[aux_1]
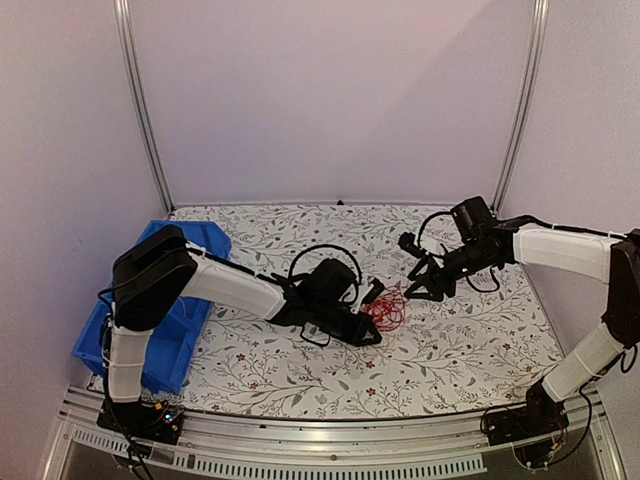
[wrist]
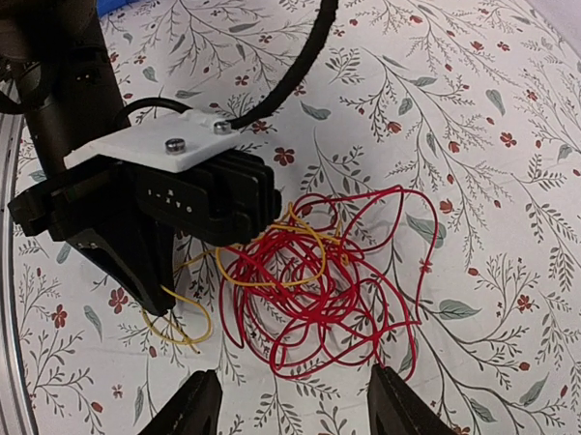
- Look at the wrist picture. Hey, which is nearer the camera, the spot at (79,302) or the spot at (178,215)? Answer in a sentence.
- Of the spot at (79,302) and the spot at (178,215), the lower depth value goes to the spot at (178,215).
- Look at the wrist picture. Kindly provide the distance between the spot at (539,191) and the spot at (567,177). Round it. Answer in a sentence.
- In the real scene, the spot at (539,191) and the spot at (567,177) are separated by 5 centimetres, point to point.
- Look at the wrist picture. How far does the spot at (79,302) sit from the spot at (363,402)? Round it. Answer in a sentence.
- The distance of the spot at (363,402) from the spot at (79,302) is about 22 centimetres.
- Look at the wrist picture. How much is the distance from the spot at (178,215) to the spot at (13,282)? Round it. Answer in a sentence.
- The real-world distance between the spot at (178,215) and the spot at (13,282) is approximately 26 centimetres.
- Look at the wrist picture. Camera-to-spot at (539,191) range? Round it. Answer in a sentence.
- The distance between the camera and the spot at (539,191) comes out to 23 centimetres.
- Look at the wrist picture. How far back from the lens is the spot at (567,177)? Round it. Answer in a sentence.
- The spot at (567,177) appears at a camera distance of 23 centimetres.
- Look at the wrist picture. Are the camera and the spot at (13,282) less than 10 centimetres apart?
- no
